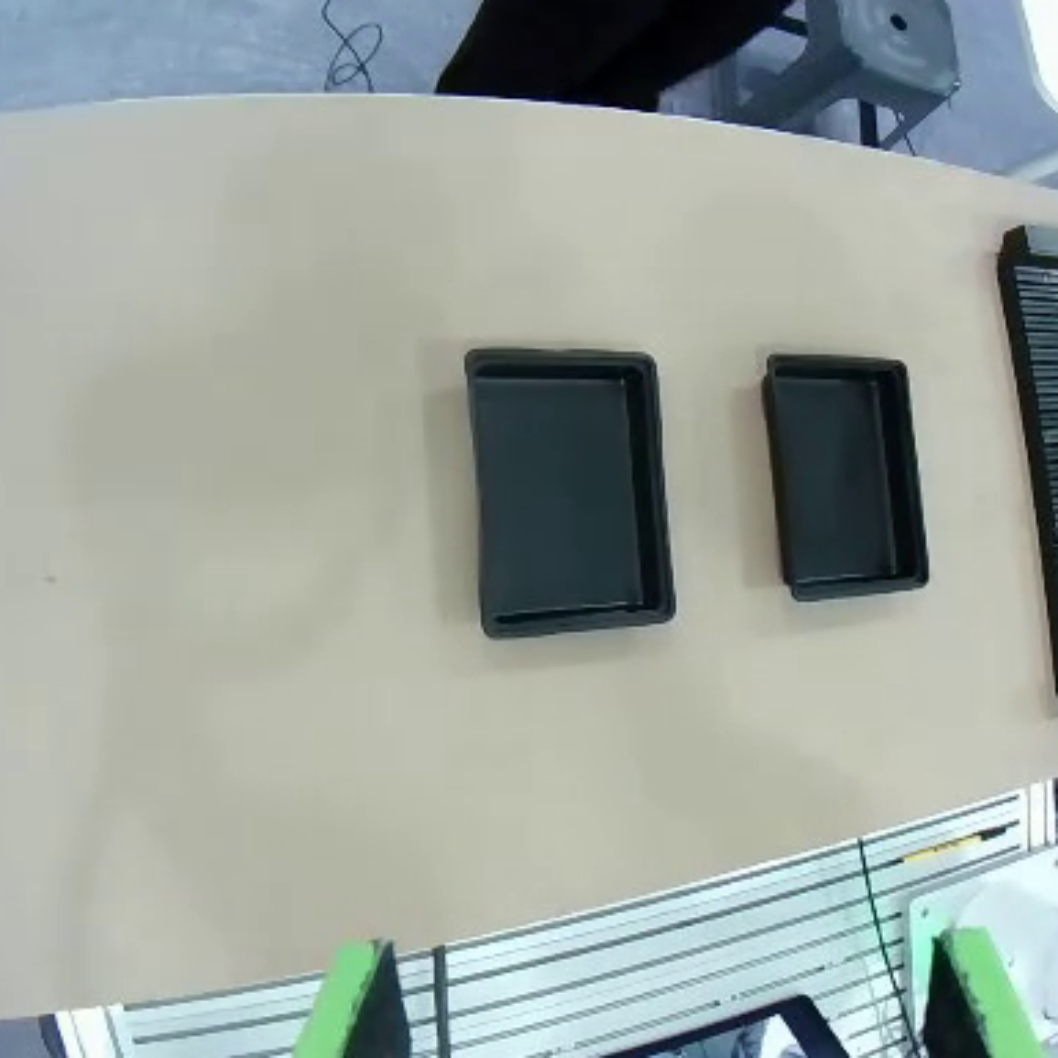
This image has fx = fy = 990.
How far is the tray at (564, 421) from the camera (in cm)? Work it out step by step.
Physical size ≈ 12.8 cm
Edge pixels: (478, 494), (659, 483)
Size in the image = √((659 - 478)² + (494 - 483)²) = 181 px
Depth = focal length · physical size / size in the image = 990 · 12.8 / 181 = 70.0 cm
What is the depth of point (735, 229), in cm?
73.8
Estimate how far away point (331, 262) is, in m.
0.599
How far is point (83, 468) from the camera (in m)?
0.534
